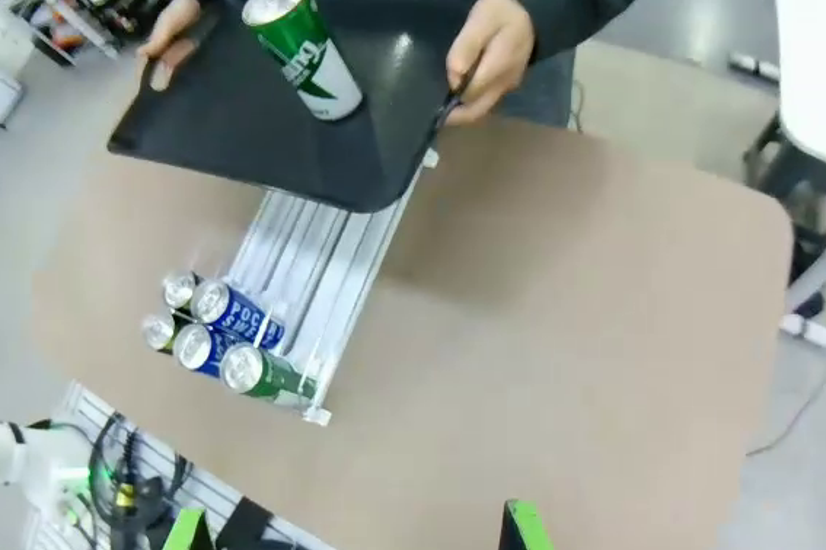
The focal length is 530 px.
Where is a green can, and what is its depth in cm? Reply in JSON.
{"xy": [255, 373], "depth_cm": 52.6}
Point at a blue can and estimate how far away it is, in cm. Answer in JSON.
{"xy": [200, 345], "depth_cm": 55.7}
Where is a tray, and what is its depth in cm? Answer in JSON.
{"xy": [229, 120], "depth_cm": 51.3}
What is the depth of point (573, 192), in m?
0.595
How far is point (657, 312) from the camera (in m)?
0.533
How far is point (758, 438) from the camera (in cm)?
115.9
